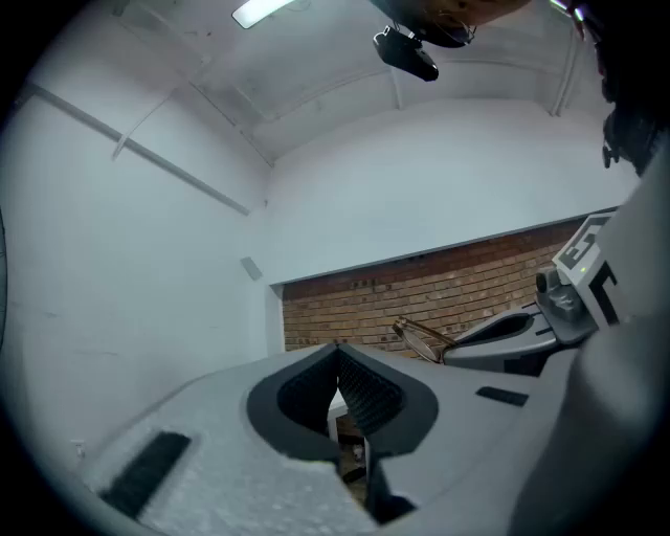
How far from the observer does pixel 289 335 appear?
132.6cm

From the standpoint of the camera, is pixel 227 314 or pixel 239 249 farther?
pixel 239 249

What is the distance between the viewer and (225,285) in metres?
1.084

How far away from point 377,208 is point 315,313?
94.9 cm

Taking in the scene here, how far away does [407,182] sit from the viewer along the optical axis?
1025 mm

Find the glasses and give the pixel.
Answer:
(423, 338)

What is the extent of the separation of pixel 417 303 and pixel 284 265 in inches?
42.38

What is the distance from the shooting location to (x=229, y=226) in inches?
47.58

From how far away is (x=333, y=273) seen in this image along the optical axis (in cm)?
127.6

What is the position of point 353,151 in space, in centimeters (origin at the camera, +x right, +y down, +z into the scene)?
(17.7, -110.8, 129.5)

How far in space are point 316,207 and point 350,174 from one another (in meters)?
0.415

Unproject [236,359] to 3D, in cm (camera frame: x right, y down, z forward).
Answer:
(-75.0, 70.1, 98.7)

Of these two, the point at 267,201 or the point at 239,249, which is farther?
the point at 267,201

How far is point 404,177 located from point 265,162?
167.7cm

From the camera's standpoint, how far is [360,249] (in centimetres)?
107.1

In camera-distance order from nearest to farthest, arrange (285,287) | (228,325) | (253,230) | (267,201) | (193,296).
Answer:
(193,296) → (228,325) → (253,230) → (285,287) → (267,201)

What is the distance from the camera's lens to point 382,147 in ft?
3.860

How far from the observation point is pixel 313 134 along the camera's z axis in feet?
5.075
